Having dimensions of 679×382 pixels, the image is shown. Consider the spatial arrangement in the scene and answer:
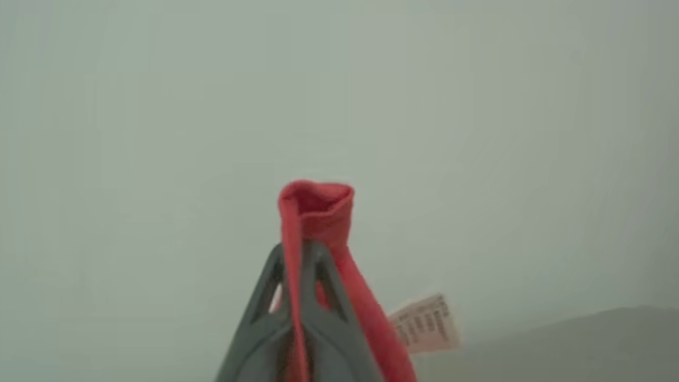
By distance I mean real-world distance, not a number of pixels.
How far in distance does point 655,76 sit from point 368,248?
20.14 inches

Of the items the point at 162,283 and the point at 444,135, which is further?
the point at 444,135

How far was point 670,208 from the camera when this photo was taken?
77.5 cm

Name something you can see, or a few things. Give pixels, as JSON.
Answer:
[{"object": "white care label", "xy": [425, 322]}, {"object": "garment", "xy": [316, 212]}]

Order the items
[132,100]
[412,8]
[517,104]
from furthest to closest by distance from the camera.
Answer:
[517,104]
[412,8]
[132,100]

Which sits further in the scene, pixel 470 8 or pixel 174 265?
pixel 470 8

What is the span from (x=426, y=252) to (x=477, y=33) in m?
0.280

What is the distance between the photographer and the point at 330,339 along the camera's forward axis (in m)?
0.073

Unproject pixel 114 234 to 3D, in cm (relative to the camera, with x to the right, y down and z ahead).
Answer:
(-24.1, 4.6, 44.3)

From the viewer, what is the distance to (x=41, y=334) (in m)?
0.425

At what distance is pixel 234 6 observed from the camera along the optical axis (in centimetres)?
46.2

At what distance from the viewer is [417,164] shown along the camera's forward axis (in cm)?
57.4

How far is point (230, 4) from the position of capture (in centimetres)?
46.0

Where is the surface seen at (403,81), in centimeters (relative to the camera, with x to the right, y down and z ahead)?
(7.5, -12.9, 54.9)

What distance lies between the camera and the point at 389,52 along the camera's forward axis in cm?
53.6

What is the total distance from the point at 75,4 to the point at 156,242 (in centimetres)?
24.4

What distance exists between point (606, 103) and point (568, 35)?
0.123 metres

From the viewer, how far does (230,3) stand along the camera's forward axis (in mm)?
461
